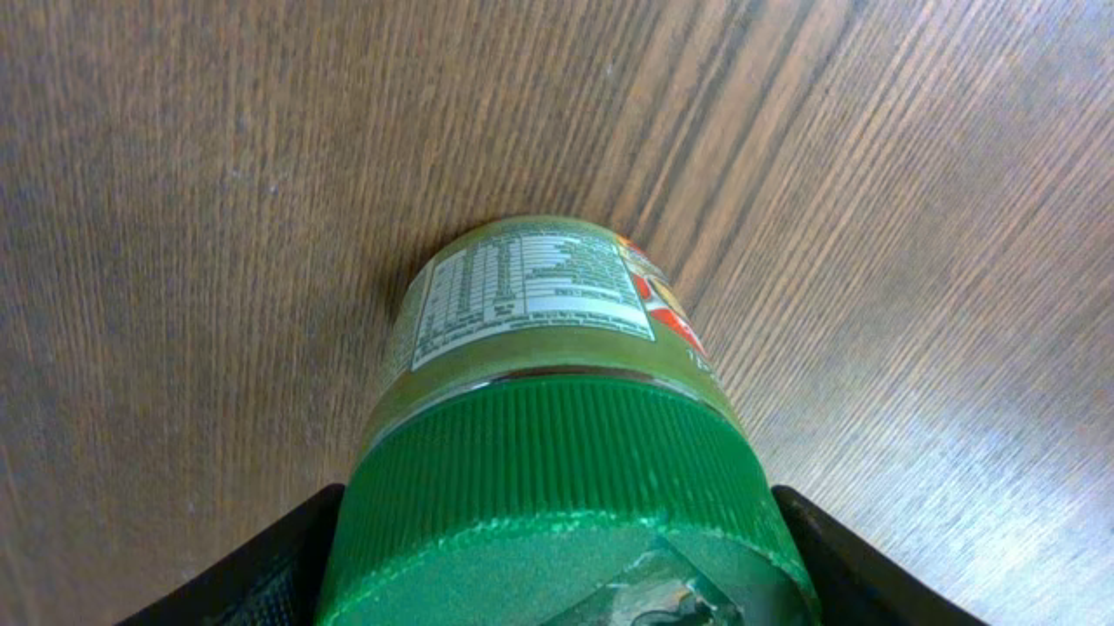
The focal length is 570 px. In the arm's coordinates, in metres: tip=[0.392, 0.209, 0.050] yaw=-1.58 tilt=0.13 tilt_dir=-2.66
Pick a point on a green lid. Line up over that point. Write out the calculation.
Green lid: at (559, 503)
Where the gripper would land: (538, 331)
Gap right in the picture ≈ 0.000 m
Gap up in the picture ≈ 0.029 m (measured in the arm's xy plane; from this camera angle, the point appears below the landing spot)
Picture right, in the arm's axes = (cos(yaw), sin(yaw)) = (cos(-1.58), sin(-1.58)) = (-0.009, -1.000)
Picture up, in the arm's axes = (-sin(yaw), cos(yaw)) = (1.000, -0.009)
Move = gap right * picture right + gap up * picture up = 0.000 * (-0.009, -1.000) + 0.029 * (1.000, -0.009) = (0.029, 0.000) m
Goal = tip + move = (0.392, 0.209) + (0.029, 0.000) = (0.421, 0.209) m
Length of the move = sqrt(0.029^2 + 0.000^2) = 0.029 m
Already lined up (within 0.02 m)? 0.029 >= 0.02, so no
